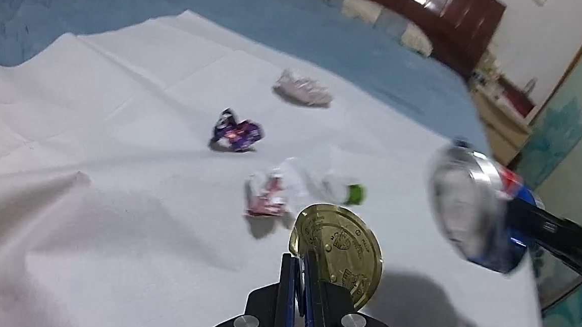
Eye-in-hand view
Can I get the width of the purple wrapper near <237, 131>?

4.3 centimeters.

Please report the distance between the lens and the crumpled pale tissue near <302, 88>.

48.0 centimeters.

